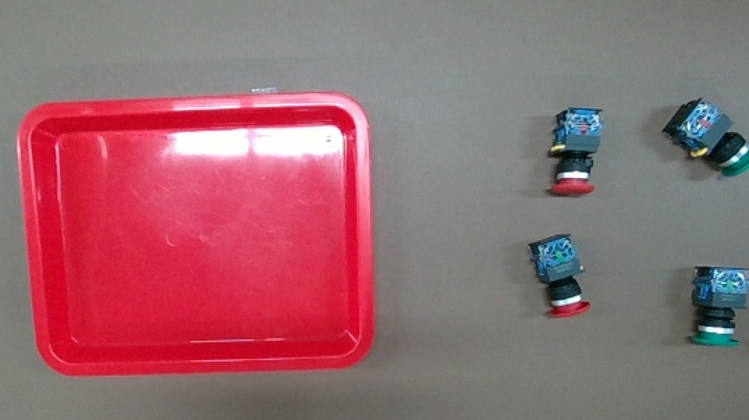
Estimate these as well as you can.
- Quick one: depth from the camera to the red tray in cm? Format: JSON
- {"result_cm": 54.2}
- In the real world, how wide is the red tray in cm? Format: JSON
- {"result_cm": 33.2}
